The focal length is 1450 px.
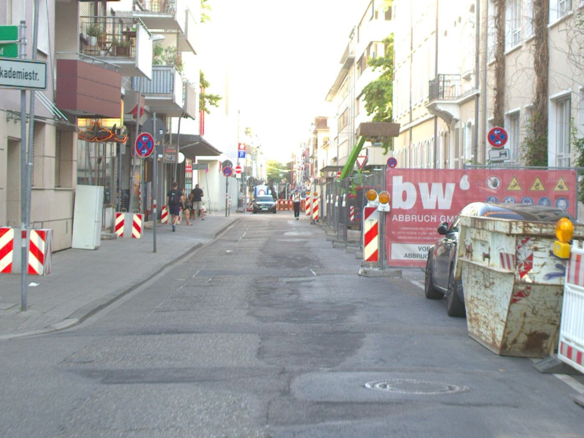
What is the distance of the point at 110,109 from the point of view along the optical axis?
32.1 meters

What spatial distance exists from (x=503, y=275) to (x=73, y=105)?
61.6ft

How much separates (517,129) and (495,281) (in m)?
27.8

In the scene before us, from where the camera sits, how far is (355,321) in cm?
1679

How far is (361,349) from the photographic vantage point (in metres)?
13.6

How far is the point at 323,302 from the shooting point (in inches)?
763

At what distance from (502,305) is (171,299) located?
300 inches

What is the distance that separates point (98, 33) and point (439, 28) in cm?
3149

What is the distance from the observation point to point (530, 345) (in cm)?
1309

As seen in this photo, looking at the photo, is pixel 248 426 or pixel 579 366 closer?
pixel 248 426

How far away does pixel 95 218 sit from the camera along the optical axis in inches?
1336

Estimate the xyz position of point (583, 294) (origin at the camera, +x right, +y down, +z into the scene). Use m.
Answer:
(2.44, 0.63, 12.14)

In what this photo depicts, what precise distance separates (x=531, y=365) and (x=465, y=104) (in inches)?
1613

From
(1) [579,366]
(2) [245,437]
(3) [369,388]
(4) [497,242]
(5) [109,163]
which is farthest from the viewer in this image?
(5) [109,163]

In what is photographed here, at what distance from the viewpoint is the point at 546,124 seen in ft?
121

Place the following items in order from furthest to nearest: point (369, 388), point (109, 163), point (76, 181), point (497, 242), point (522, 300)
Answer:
point (109, 163) → point (76, 181) → point (497, 242) → point (522, 300) → point (369, 388)

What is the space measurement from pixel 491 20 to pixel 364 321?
33.5 meters

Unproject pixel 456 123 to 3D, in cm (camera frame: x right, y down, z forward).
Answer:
(666, -385, 5852)

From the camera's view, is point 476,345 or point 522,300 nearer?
point 522,300

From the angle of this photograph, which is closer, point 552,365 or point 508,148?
point 552,365

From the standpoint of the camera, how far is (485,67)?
5147cm

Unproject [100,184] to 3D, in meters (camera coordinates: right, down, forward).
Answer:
(-4.48, -0.79, 33.91)

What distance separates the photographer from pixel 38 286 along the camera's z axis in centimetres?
2165
